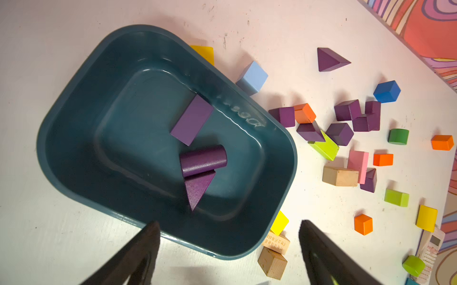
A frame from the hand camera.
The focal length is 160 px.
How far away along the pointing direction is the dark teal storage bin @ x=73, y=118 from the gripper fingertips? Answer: Looks like 0.076 m.
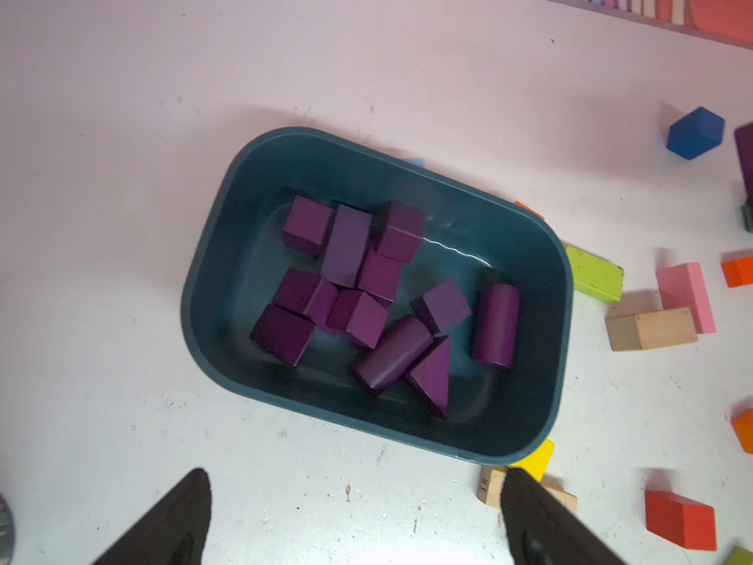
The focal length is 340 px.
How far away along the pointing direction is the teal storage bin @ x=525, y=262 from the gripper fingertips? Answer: Looks like 0.187 m.
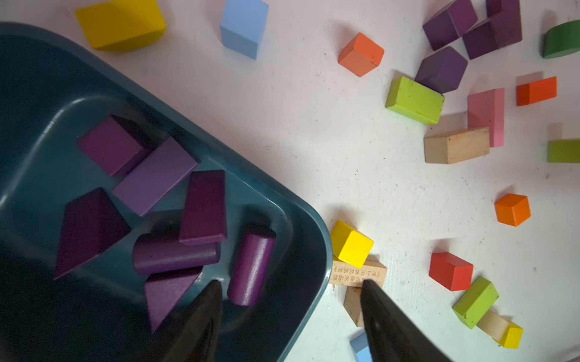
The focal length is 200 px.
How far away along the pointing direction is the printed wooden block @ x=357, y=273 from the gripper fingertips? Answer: Looks like 0.088 m.
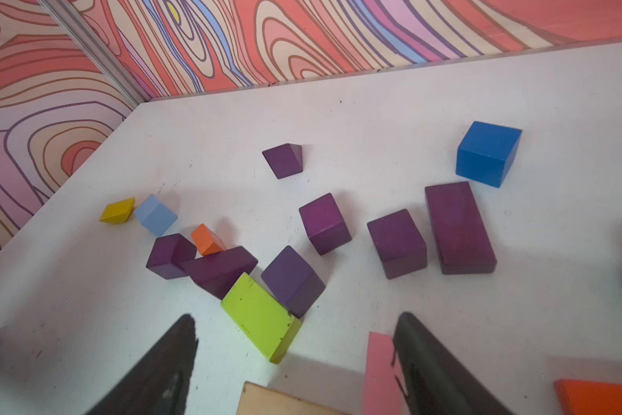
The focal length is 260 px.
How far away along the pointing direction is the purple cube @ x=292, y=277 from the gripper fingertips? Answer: Looks like 0.075 m.
